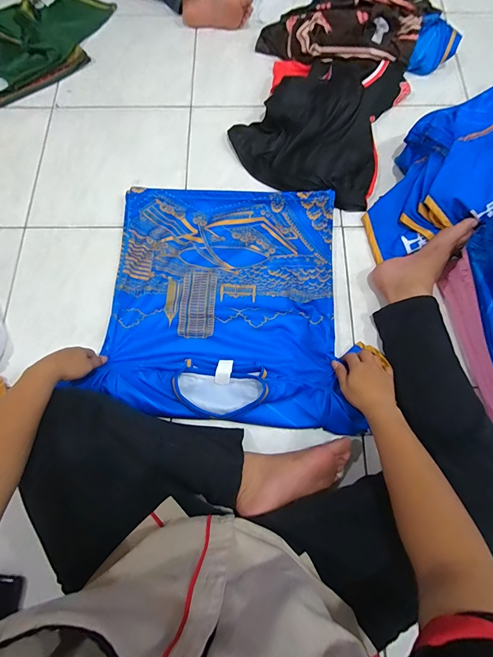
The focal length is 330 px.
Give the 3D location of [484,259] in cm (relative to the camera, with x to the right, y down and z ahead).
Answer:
(46.0, -13.4, 63.2)

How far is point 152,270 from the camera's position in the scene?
30.54 inches

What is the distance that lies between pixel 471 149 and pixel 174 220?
699 mm

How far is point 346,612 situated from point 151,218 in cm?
84.4

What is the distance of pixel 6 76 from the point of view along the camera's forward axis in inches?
38.46

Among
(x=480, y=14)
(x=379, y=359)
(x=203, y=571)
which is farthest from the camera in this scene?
(x=480, y=14)

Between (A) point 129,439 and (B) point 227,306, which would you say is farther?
(B) point 227,306

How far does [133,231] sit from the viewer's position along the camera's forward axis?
795mm

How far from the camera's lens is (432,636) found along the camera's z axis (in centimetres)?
29.5

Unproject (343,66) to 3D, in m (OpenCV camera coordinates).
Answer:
(0.274, -0.743, 0.926)

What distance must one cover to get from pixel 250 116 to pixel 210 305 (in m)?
0.58

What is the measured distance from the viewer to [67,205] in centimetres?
86.3

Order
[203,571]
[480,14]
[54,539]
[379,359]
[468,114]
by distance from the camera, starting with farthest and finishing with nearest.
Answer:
[480,14] > [468,114] > [379,359] > [54,539] > [203,571]

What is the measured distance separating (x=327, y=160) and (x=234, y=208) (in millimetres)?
284

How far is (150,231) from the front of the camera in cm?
81.4

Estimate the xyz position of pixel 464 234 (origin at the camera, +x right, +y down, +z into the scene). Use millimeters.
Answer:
(482, -208, 723)

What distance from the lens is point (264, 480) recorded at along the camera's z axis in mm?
598

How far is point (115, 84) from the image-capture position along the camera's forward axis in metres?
0.99

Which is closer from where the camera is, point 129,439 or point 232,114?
point 129,439

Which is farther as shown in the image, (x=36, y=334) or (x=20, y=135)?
(x=20, y=135)

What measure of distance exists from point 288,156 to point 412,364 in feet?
1.99

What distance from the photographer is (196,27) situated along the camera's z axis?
3.507 ft

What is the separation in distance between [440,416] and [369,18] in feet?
3.69
